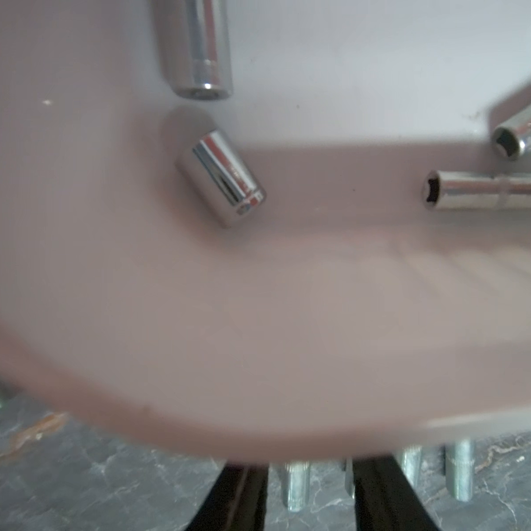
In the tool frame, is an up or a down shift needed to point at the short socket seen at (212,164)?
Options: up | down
up
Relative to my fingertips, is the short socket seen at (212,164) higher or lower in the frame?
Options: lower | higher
higher
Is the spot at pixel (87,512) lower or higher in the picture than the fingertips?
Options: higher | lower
lower
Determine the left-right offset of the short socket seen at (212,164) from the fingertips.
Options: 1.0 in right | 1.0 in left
1.0 in left
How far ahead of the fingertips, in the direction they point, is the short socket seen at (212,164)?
0.7 in.
